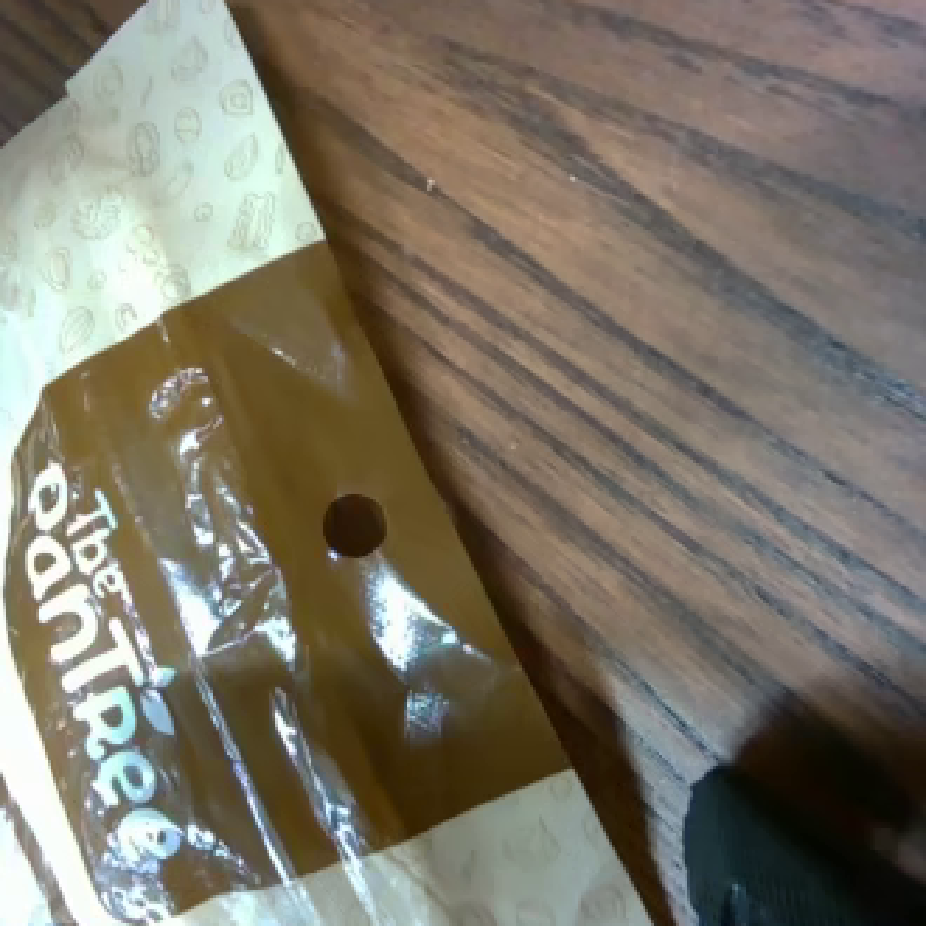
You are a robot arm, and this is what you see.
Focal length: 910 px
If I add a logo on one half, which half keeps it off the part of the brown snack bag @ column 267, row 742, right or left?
right

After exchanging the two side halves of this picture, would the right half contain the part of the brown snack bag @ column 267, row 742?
yes

